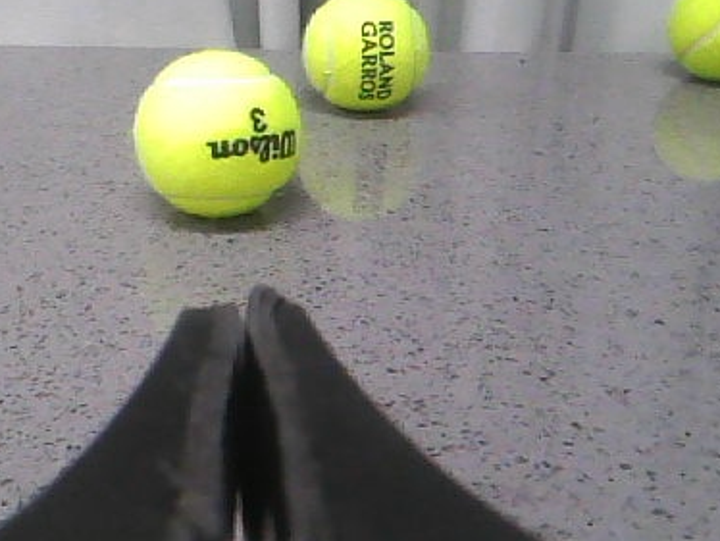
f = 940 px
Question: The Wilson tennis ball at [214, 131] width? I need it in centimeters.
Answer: Approx. 6.5 cm

